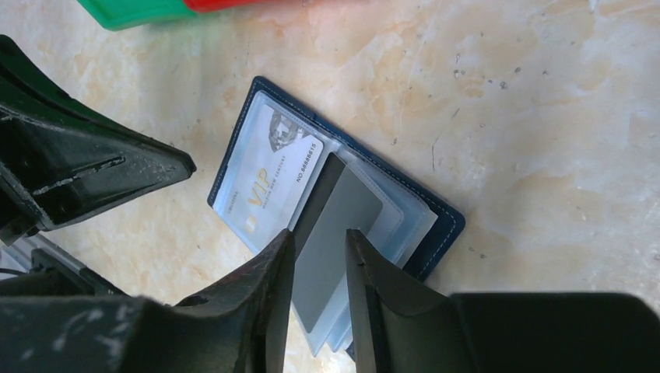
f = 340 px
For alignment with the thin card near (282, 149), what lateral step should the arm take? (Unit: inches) left: 1.0
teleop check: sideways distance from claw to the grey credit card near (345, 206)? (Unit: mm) right: 12
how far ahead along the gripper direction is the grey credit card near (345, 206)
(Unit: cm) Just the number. 2.8
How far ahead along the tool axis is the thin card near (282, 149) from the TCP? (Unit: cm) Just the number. 6.7
